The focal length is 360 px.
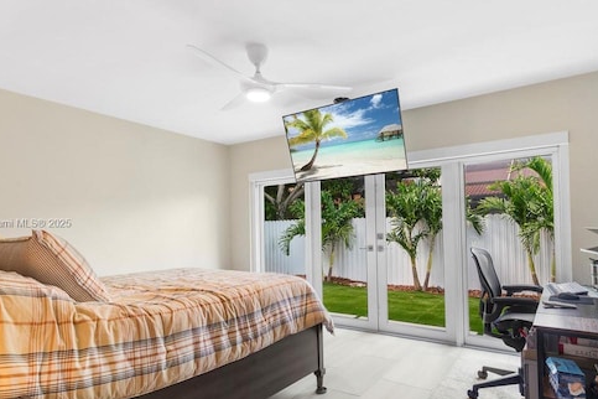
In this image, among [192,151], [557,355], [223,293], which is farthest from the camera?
[192,151]

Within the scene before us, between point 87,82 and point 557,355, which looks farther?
point 87,82

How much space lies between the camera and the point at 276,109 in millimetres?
3924

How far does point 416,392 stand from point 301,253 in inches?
101

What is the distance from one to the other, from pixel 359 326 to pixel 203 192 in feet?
9.02

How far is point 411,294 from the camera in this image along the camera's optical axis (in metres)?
3.94

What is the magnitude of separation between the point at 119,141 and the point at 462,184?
3.73m

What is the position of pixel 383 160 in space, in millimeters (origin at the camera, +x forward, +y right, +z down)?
(3403, 812, -363)

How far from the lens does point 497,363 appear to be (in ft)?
9.65

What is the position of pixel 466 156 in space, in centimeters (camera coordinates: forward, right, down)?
(349, 166, -41)

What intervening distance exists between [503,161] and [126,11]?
130 inches

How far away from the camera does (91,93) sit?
3418mm

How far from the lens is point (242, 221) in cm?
523

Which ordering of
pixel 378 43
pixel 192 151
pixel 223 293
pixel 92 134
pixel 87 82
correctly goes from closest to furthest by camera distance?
1. pixel 223 293
2. pixel 378 43
3. pixel 87 82
4. pixel 92 134
5. pixel 192 151

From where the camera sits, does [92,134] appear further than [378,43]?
Yes

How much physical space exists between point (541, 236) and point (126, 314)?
3468 mm

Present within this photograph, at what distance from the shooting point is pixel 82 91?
11.0ft

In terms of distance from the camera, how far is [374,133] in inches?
131

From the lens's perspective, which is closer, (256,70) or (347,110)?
(256,70)

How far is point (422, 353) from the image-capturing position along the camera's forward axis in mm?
3264

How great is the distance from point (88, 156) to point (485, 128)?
13.2ft

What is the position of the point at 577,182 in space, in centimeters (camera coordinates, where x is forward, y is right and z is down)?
(295, 237, -14)

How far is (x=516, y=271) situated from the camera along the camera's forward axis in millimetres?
3341
